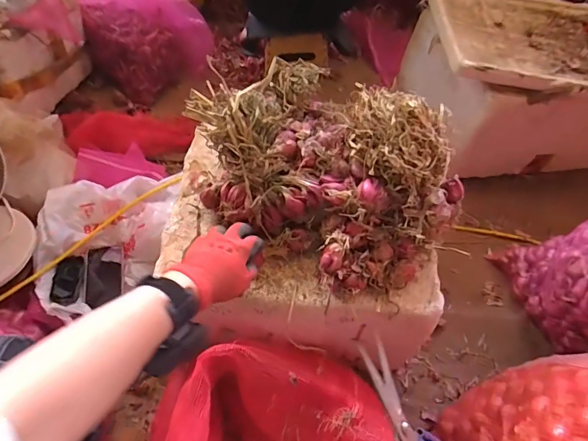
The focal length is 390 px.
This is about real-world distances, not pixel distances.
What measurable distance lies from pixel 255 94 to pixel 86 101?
1001mm

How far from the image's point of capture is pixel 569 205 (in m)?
1.22

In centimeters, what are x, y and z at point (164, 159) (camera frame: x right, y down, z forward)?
(-37.8, -17.8, 113.0)

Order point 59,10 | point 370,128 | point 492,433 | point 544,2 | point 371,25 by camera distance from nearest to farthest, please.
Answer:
point 370,128, point 492,433, point 59,10, point 544,2, point 371,25

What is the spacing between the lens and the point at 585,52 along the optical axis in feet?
3.42

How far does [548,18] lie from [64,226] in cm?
141.5

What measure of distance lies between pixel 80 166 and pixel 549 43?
1275 mm

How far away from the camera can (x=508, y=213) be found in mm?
1168

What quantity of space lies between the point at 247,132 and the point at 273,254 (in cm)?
18.9

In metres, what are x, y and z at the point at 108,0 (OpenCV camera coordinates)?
(-0.619, -0.735, 1.295)

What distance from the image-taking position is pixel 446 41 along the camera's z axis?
937mm

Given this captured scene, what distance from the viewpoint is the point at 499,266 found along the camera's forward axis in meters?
1.03

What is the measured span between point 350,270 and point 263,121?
0.25 meters

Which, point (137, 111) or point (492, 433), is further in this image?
point (137, 111)

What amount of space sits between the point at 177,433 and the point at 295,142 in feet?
1.49

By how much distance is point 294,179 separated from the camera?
57.2 centimetres

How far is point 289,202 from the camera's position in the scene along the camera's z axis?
56.8cm

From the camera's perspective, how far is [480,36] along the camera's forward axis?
39.62 inches

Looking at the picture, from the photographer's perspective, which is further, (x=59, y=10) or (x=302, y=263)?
(x=59, y=10)

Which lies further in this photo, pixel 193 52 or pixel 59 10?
pixel 193 52

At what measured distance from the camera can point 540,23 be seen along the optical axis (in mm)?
1117

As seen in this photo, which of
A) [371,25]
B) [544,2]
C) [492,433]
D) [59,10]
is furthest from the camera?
[371,25]

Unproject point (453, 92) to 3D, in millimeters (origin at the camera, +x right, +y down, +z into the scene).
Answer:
(435, -348, 1055)
